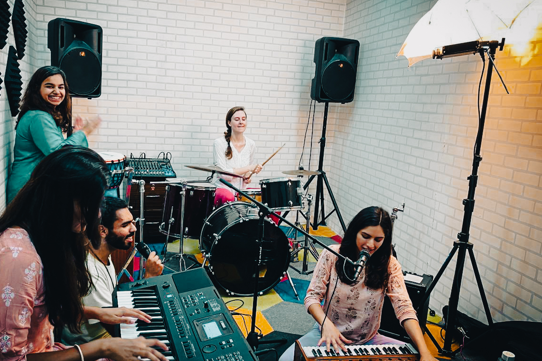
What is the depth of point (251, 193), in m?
4.125
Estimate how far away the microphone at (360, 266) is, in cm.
154.7
